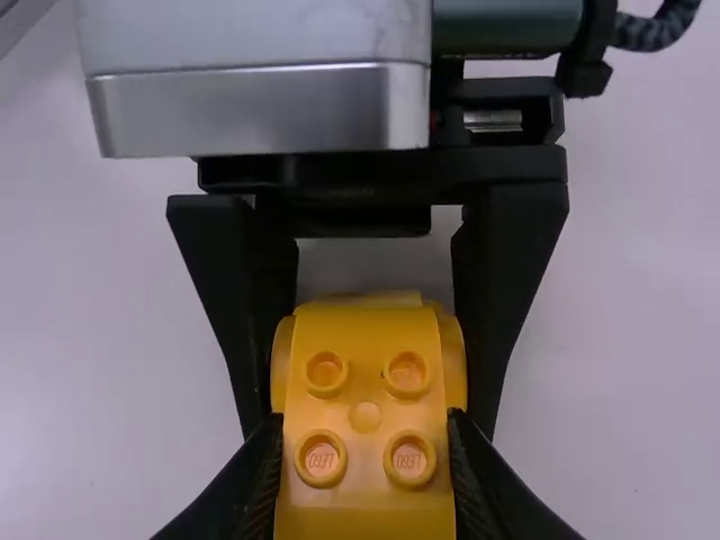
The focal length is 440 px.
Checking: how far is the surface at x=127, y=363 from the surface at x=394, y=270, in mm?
107 mm
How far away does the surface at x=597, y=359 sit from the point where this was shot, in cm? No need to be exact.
15 cm
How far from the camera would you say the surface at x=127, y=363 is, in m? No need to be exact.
0.16 m
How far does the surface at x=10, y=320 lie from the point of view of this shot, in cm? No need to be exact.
17 cm
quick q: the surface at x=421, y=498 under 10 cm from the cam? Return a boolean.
true
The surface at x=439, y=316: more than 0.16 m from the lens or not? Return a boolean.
false
